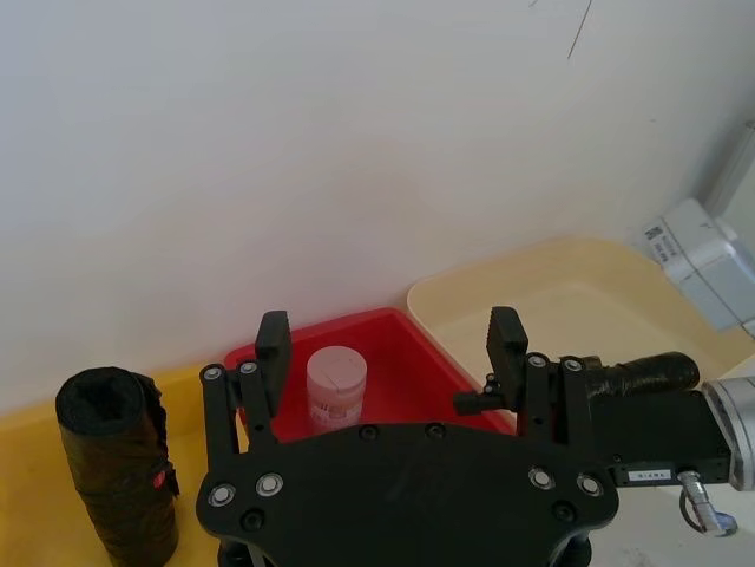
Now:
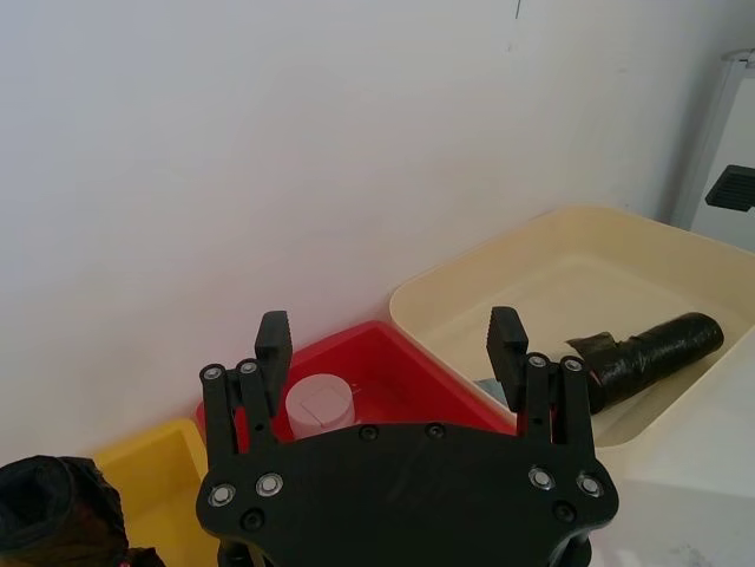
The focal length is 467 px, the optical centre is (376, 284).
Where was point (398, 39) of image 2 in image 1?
[463, 60]
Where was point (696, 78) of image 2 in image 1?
[719, 138]
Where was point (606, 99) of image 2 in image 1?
[634, 143]
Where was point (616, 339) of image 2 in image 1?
[604, 363]
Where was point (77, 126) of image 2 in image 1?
[184, 92]
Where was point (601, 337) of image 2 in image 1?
[591, 359]
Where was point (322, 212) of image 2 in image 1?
[366, 201]
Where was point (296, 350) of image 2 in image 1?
[318, 322]
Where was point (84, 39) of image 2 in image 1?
[207, 19]
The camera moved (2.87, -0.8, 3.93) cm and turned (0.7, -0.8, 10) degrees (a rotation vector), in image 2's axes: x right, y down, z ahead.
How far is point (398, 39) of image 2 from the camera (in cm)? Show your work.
Same point in image 1: (463, 60)
Lens distortion: small
Without the rotation = (463, 60) rotated by (-0.7, 0.8, -10) degrees = (430, 54)
Shift in x = 430 - 398 = 32 px
Pixels from centre = 430 - 376 = 54 px
Depth = (focal length * move right - pixels from centre * move ahead) / shift = (467 * 2.87 - 54 * 3.93) / 32 = (1340.29 - 212.22) / 32 = 1128.07 / 32 = 35.3 cm
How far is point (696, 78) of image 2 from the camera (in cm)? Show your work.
Same point in image 1: (719, 138)
Lens distortion: small
Without the rotation = (719, 138) rotated by (-0.7, 0.8, -10) degrees = (697, 85)
Shift in y = 85 - 78 = 7 px, too small to triangulate
Estimated depth: about 72.4 cm
